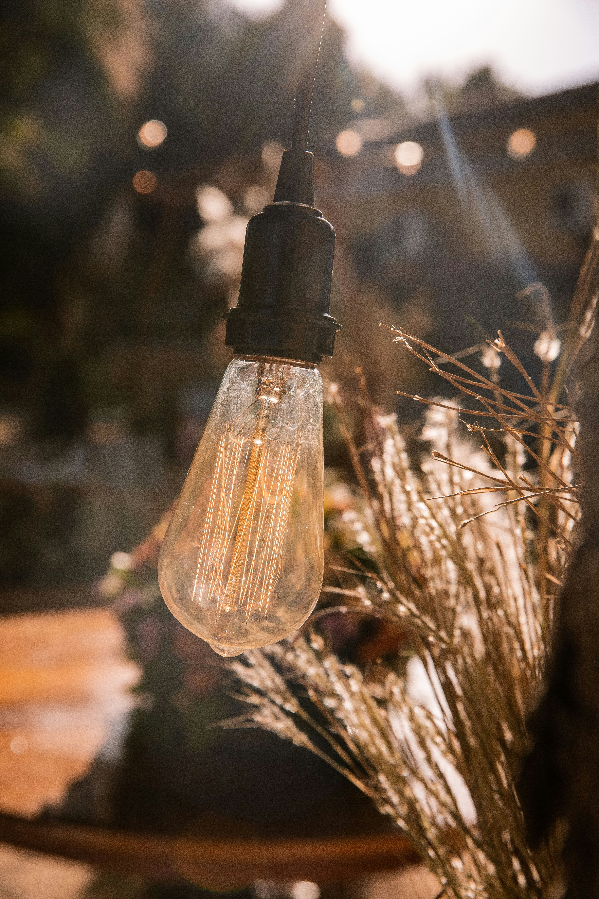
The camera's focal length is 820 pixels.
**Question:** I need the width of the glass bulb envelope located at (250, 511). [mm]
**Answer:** I'd estimate 55 mm.

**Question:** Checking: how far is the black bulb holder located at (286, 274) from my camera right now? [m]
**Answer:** Somewhere near 0.304 m.

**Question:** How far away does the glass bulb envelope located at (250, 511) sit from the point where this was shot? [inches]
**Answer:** Depth: 12.1 in.

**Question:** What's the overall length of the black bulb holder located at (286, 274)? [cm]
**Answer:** Maybe 7.7 cm.

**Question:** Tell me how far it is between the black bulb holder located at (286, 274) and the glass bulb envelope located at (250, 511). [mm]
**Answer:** 89 mm or so.

